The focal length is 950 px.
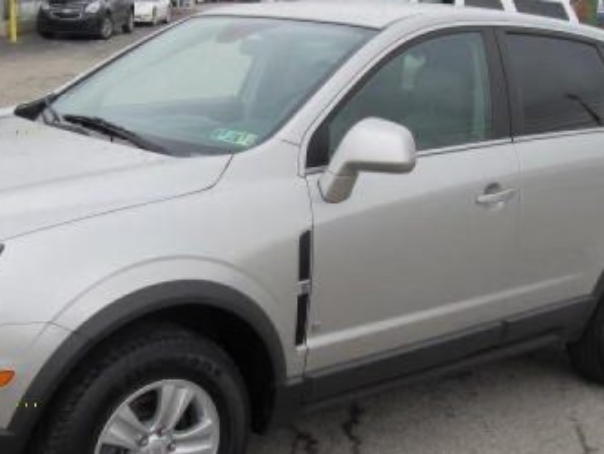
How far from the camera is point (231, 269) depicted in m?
3.01

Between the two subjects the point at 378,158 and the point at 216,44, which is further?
the point at 216,44

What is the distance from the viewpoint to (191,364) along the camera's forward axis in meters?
2.96

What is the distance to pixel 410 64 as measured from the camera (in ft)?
12.1

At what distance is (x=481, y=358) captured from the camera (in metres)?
3.98

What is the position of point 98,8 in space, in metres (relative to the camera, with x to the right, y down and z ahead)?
(-5.68, -6.12, 26.00)

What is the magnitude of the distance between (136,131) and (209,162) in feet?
1.73

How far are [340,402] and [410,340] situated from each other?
0.39 meters

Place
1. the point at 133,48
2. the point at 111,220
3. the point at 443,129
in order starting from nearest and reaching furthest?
the point at 111,220, the point at 443,129, the point at 133,48

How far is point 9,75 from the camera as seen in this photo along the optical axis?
57.6 feet

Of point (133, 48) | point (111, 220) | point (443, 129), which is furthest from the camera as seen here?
point (133, 48)

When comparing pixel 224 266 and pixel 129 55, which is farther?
pixel 129 55

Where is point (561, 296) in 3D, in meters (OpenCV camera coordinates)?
(1.14, 0.31, 4.26)

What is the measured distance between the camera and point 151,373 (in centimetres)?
288

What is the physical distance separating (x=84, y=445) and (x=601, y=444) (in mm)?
2375

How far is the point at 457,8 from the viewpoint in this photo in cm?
419

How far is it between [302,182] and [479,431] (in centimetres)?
158

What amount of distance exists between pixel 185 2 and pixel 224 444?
50412 mm

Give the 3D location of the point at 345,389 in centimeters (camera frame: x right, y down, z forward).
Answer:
(16, 59, 348)

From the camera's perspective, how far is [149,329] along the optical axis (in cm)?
290

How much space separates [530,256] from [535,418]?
0.80 m

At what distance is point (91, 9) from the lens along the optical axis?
84.7 ft
